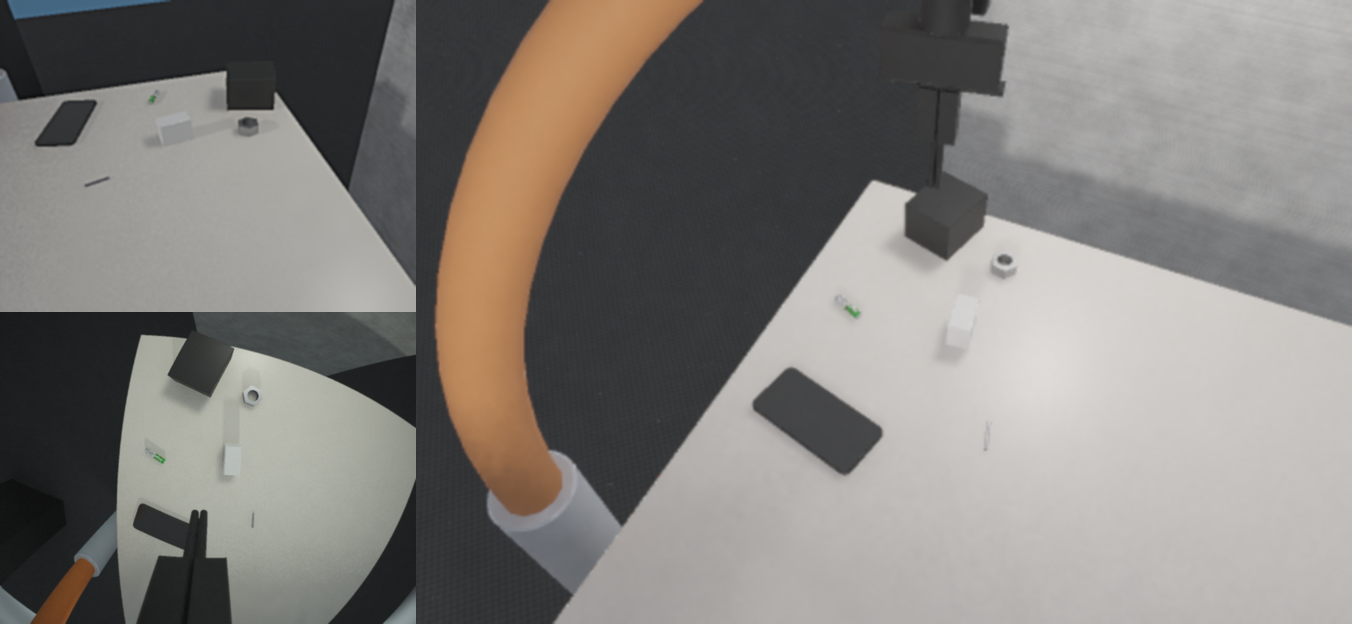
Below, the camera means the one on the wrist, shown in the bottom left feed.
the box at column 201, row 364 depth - 0.275 m
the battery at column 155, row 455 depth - 0.369 m
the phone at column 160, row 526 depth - 0.411 m
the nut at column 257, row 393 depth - 0.330 m
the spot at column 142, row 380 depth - 0.341 m
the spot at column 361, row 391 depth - 1.148 m
